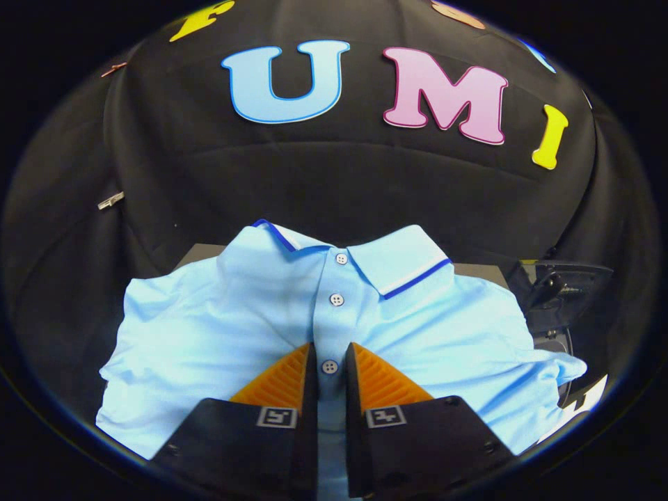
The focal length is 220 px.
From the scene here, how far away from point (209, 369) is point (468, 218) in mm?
751

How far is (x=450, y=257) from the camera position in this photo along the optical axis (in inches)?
28.43

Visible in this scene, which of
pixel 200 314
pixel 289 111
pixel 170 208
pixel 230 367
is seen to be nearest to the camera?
pixel 230 367

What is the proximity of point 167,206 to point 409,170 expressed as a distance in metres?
0.812

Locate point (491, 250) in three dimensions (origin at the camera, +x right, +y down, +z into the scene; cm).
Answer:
(59.0, -0.2, 68.8)

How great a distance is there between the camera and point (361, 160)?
53.6cm

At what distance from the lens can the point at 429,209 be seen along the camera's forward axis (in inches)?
24.07

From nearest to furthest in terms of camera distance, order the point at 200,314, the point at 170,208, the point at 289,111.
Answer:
1. the point at 200,314
2. the point at 289,111
3. the point at 170,208

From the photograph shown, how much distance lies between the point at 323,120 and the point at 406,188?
12.07 inches

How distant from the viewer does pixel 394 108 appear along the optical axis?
16.97 inches

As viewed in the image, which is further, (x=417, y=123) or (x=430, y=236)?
(x=430, y=236)

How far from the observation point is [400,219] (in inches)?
25.32

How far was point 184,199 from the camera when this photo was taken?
61.6cm

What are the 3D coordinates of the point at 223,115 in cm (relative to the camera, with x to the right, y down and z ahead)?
(-29.5, -41.7, 43.7)

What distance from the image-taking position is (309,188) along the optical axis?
59.5 centimetres

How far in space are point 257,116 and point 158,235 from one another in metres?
0.633

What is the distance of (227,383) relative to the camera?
0.119m

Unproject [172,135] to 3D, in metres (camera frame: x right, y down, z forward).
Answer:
(-0.490, -0.405, 0.448)

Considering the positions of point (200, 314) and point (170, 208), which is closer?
point (200, 314)

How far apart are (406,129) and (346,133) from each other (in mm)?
154

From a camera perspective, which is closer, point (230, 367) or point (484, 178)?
point (230, 367)

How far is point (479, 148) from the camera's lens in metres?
0.465

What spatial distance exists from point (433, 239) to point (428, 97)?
1.657ft
